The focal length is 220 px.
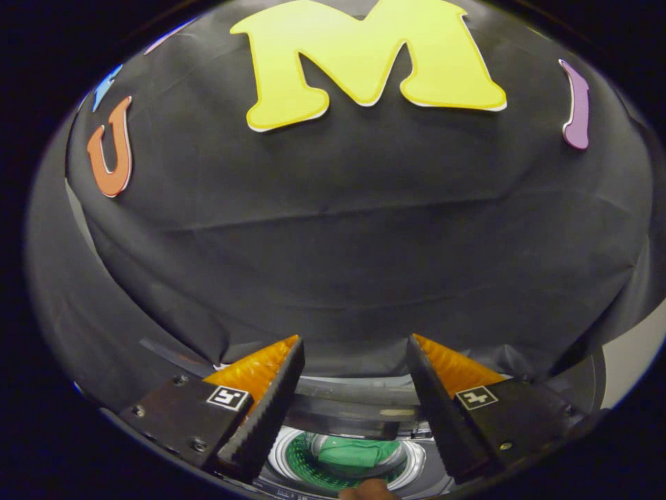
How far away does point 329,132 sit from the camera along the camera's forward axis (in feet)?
0.921

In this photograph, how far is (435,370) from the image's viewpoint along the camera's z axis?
9.3 centimetres

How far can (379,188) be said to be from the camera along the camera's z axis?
336mm

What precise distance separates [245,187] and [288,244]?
0.503 feet

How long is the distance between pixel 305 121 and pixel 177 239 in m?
0.454

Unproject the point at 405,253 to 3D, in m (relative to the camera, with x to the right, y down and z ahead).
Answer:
(0.141, 0.008, 0.422)

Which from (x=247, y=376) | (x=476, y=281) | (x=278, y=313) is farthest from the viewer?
(x=278, y=313)

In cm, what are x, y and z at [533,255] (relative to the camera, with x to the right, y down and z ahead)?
(47.5, 1.4, 37.3)

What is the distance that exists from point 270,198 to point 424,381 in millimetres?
372

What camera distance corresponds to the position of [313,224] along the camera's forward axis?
15.85 inches

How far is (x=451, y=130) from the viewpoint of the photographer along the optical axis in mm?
245

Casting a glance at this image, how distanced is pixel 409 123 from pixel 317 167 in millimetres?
159

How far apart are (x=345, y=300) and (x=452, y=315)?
1.052 ft

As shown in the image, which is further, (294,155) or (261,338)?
(261,338)

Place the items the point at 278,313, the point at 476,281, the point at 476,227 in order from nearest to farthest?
the point at 476,227
the point at 476,281
the point at 278,313

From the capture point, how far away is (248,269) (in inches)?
20.24

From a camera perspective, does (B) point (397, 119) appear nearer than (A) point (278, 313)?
Yes

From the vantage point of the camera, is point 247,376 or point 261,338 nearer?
point 247,376

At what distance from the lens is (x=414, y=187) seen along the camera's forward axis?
1.063 feet

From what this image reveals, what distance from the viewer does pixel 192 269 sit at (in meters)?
0.542

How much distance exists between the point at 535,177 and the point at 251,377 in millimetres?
493

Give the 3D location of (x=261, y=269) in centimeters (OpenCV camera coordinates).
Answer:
(-17.0, 5.0, 50.6)

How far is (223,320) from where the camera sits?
0.709 metres
